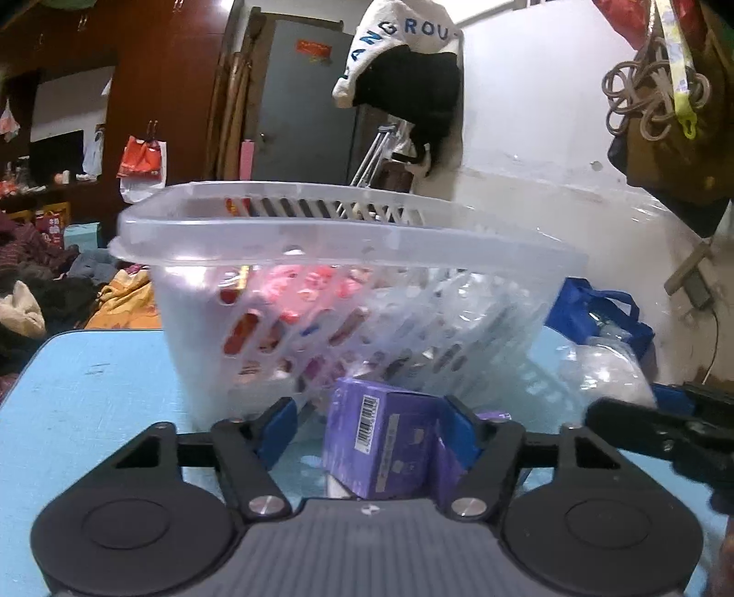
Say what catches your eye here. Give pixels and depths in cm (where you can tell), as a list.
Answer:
- purple box [382,444]
- blue table [92,390]: 18.5 cm
- clear basket [321,294]

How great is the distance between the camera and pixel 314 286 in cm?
14.0

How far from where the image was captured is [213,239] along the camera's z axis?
4.22 inches

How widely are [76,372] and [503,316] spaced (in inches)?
12.44

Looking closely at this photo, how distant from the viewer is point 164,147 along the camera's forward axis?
1703 mm

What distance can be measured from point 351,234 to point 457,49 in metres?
1.50

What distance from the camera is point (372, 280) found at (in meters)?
0.15

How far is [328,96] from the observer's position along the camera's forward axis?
7.163ft

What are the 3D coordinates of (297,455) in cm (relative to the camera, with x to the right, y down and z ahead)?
(-4.0, 7.4, 18.3)

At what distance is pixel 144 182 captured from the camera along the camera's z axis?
5.687 ft

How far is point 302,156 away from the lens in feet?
7.76

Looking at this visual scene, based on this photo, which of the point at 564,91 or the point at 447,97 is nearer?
the point at 564,91

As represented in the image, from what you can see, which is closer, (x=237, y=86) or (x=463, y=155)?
(x=463, y=155)

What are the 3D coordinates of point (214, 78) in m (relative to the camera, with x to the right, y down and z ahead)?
(-0.988, -1.603, 1.616)

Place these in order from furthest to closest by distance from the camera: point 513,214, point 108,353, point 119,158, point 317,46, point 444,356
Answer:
point 317,46 → point 119,158 → point 513,214 → point 108,353 → point 444,356

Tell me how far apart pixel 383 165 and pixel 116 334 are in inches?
67.89

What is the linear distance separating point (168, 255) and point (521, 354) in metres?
0.24

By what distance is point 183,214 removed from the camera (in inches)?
8.79
